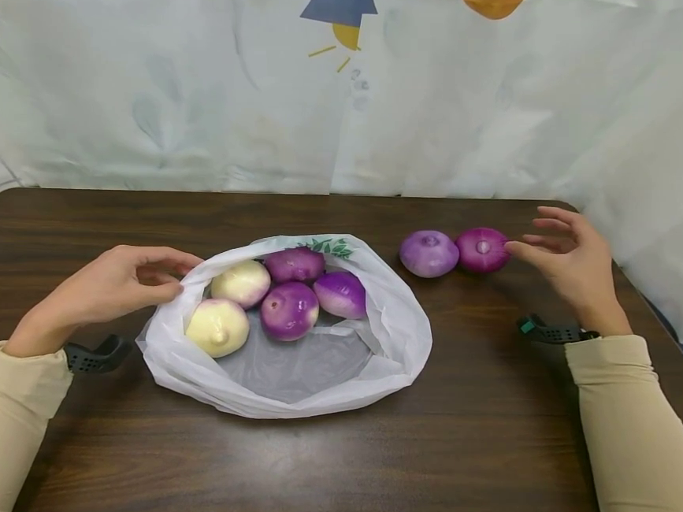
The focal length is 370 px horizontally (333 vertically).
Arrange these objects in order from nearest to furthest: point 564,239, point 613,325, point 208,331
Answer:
point 208,331 → point 613,325 → point 564,239

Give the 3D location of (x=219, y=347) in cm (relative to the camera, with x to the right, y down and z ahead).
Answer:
(-13.4, 11.3, 38.8)

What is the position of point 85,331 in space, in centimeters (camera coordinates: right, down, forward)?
(-30.8, 10.1, 40.3)

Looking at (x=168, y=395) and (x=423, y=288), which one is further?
(x=423, y=288)

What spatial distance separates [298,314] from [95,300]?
209mm

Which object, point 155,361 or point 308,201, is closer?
point 155,361

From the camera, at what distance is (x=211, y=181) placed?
0.600 m

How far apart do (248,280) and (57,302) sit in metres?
0.204

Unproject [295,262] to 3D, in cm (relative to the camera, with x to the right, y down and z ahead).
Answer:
(-5.9, 1.0, 45.9)

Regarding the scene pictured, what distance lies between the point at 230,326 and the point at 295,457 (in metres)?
0.165

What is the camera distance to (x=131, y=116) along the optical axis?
470 mm

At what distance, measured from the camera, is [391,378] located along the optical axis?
37.5 cm

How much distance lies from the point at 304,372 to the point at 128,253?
24.6 centimetres

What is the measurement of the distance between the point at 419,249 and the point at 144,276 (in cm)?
35.9

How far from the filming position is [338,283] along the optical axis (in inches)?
17.24

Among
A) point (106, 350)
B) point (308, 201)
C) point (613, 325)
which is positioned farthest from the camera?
point (308, 201)

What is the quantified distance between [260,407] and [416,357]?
16.9cm

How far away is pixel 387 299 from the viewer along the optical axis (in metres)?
0.429

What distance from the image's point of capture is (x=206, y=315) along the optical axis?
15.26 inches

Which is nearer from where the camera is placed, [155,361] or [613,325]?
[155,361]

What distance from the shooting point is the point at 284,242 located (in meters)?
0.433

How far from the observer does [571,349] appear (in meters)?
0.448

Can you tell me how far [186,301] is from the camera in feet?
1.249
